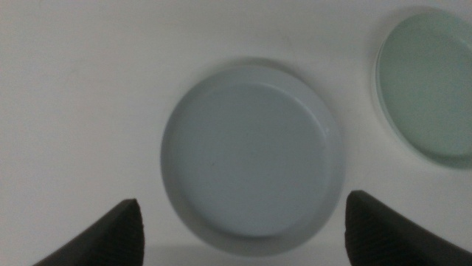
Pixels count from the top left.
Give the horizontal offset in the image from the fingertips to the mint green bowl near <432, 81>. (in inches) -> I need to move sideways to line up with the mint green bowl near <432, 81>, and the move is 8.8 inches right.
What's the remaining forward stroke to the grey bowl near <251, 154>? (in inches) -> The fingertips would come level with the grey bowl near <251, 154> after a forward move of 7.9 inches.
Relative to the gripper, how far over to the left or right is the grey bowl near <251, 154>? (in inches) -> To line the gripper up with the grey bowl near <251, 154>, it needs to move 0.4 inches right.
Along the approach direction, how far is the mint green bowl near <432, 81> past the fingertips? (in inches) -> The mint green bowl near <432, 81> lies ahead of the gripper tips, along the gripper axis, by 11.0 inches.
